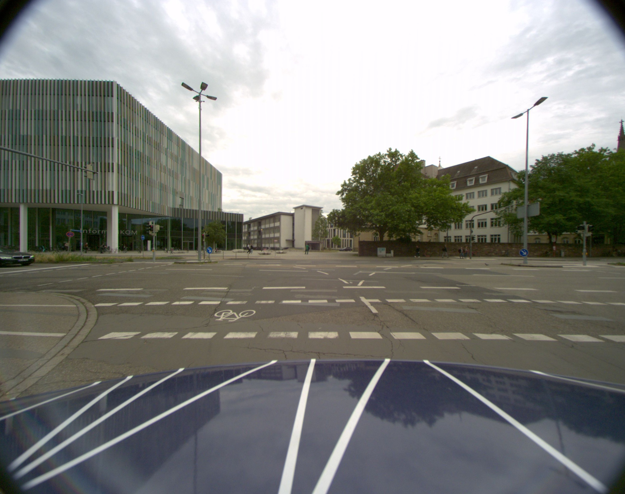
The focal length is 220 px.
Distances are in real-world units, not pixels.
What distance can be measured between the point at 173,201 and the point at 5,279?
45.3m

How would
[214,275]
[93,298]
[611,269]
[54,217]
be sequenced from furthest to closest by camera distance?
[54,217]
[611,269]
[214,275]
[93,298]

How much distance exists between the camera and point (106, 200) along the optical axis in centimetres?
3569

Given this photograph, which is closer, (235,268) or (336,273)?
(336,273)

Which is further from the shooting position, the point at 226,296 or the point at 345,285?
the point at 345,285

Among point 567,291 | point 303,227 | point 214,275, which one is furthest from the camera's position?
point 303,227

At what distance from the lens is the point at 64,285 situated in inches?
370

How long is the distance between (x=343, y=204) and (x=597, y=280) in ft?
101

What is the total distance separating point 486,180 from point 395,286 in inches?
2111

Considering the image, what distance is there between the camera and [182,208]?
51496 millimetres

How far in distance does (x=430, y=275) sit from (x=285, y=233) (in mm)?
56582

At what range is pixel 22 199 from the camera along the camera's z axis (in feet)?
117

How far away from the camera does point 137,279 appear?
10.6 m

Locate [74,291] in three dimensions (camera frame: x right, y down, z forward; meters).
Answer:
(-8.99, 1.58, 8.24)

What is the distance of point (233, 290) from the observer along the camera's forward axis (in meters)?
8.06

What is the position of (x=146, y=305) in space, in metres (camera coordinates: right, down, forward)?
(-4.73, 1.58, 6.21)

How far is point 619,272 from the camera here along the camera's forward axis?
499 inches

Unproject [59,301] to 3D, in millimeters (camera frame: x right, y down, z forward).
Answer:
(-7935, 1626, 6851)

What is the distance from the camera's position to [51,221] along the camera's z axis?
39758 mm

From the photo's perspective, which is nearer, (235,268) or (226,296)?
(226,296)

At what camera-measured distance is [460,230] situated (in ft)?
168

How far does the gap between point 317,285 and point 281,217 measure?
5808 centimetres

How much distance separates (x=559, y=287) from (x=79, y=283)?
20177mm
